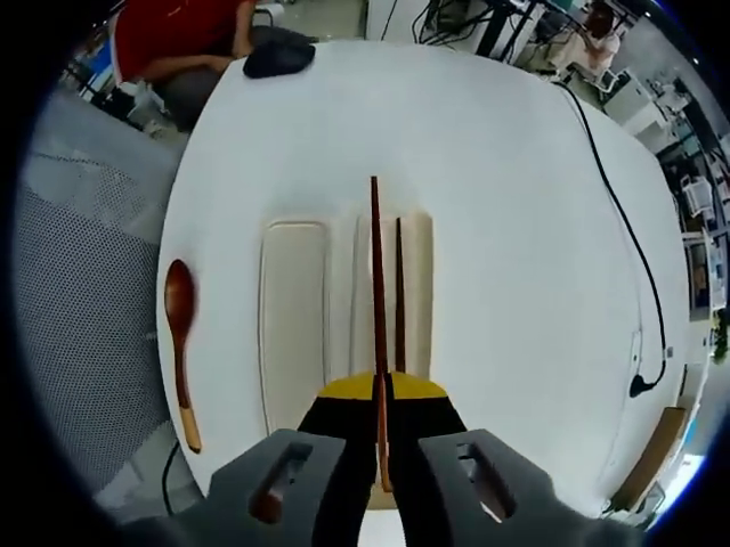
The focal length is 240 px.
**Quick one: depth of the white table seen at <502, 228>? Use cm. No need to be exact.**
19 cm

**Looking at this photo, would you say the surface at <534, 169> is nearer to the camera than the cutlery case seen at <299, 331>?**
No

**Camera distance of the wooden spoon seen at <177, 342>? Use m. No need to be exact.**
0.15 m

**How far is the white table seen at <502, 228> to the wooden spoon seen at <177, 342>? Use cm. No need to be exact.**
30 cm

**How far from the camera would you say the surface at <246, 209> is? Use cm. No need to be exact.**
18 cm

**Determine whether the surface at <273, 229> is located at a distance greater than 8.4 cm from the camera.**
Yes

